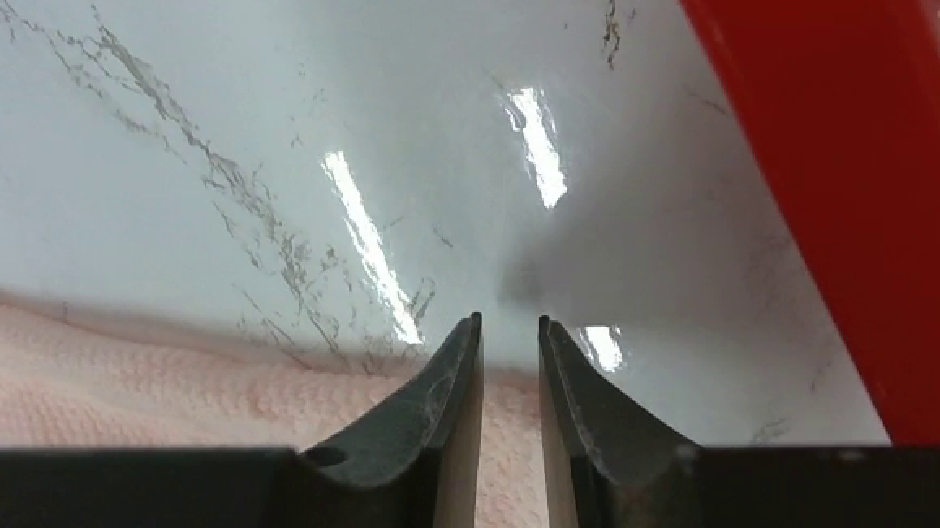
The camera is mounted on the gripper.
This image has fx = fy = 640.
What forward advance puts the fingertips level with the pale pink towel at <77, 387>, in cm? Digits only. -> 3.2
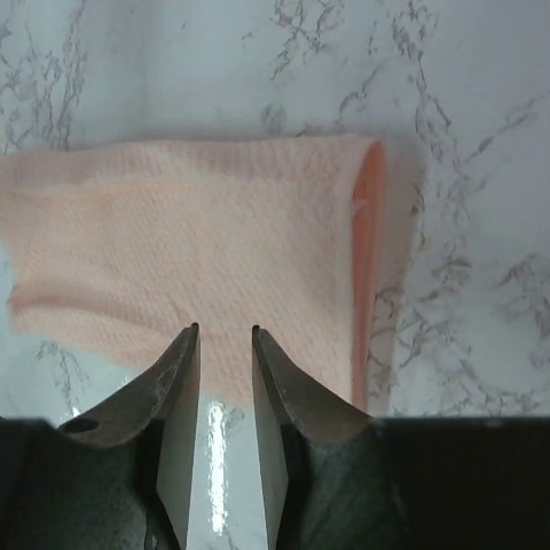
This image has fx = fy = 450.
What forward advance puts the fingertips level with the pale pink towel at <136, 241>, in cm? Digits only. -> 9.0
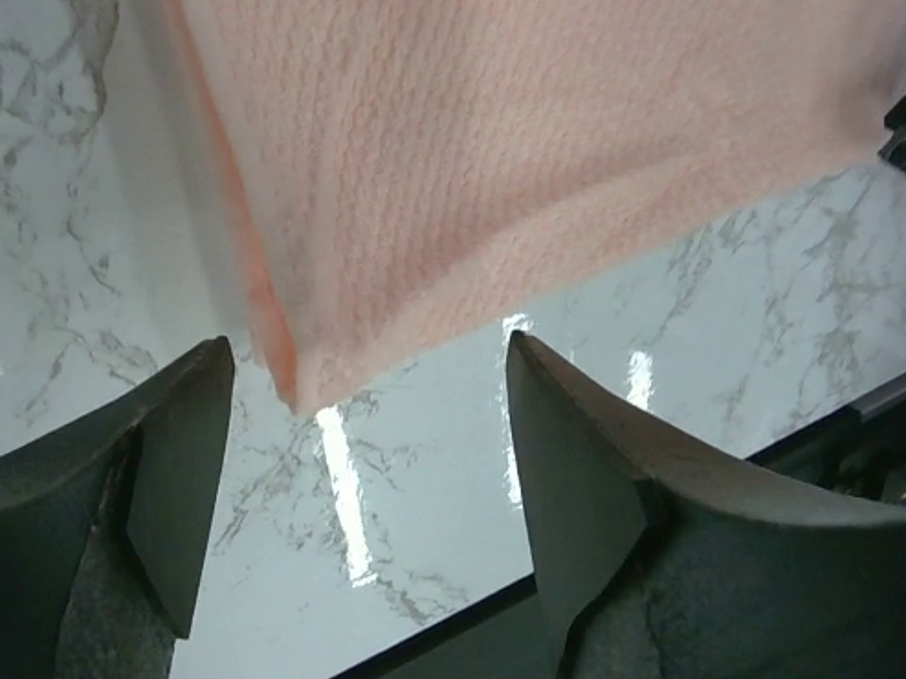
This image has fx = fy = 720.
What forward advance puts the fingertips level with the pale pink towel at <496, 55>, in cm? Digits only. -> 8.2
